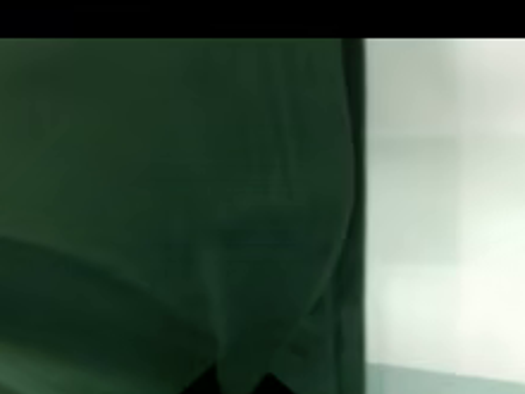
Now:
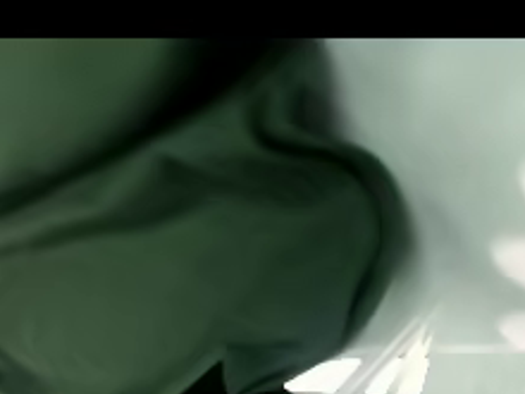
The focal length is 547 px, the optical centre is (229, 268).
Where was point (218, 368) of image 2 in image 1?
on the gripper
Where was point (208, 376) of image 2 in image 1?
on the gripper
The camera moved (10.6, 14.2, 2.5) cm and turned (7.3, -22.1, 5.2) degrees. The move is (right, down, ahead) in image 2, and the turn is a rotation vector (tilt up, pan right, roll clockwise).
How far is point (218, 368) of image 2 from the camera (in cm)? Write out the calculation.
Same point in image 1: it moves with the camera, so can't triangulate
Depth by eye ≈ 18.1 cm
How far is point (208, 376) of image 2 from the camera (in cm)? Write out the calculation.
Same point in image 1: it moves with the camera, so can't triangulate
Depth by eye ≈ 17.5 cm
